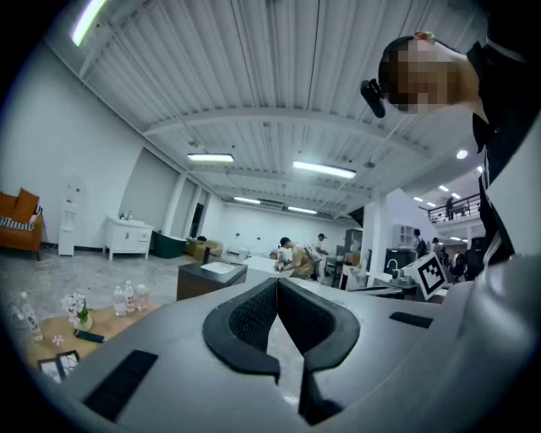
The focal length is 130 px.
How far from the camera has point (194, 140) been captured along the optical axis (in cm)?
202.1

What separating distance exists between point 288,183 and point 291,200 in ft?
3.477

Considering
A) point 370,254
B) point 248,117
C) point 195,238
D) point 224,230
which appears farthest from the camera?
point 224,230

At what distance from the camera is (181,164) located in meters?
3.177

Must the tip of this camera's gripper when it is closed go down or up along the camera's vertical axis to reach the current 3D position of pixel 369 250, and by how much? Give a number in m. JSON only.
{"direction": "down", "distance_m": 0.887}

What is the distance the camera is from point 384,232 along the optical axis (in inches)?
93.94

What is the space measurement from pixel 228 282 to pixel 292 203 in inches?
161.35

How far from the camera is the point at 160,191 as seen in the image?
2.912 metres

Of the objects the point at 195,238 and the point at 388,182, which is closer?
the point at 388,182

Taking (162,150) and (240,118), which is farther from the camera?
(162,150)

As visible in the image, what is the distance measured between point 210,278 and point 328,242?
15.521 feet

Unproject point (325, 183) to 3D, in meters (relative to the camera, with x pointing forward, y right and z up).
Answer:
(3.167, 1.352, 0.846)

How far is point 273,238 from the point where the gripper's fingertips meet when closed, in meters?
4.901

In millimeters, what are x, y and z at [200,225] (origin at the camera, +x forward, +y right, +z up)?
(4593, -2853, -366)

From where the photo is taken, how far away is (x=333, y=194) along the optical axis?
3.864m

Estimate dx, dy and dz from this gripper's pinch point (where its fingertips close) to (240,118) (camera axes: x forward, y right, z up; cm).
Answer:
(141.9, -47.9, 144.1)

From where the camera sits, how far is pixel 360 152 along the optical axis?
6.360 ft

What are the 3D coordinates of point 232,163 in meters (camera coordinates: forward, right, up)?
(3.204, -1.095, 1.414)

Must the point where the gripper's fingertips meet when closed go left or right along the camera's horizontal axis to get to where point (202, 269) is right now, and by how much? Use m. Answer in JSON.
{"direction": "left", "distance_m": 0.692}

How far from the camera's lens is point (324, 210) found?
4.708m

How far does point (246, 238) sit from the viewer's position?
4986 mm

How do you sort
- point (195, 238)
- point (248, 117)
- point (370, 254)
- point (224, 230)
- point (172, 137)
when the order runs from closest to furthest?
1. point (248, 117)
2. point (172, 137)
3. point (370, 254)
4. point (195, 238)
5. point (224, 230)

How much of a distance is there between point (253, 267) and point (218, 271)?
4.082 ft

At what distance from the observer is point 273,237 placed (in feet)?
16.236

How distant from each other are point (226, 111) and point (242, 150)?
106.5 cm

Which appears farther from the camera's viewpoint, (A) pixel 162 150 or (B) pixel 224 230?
(B) pixel 224 230

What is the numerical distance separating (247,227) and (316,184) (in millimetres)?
3144
